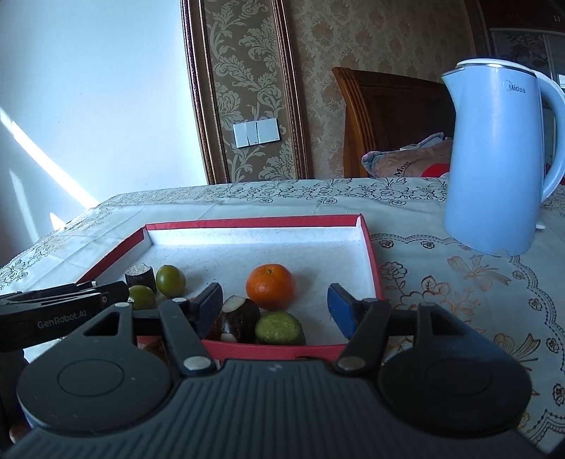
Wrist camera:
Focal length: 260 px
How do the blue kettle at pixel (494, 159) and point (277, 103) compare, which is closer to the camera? the blue kettle at pixel (494, 159)
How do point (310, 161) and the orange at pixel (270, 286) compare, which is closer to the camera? the orange at pixel (270, 286)
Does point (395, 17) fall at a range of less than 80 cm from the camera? no
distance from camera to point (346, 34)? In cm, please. 99.8 cm
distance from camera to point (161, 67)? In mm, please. 746 mm
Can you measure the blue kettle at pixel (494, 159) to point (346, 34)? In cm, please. 116.0 cm
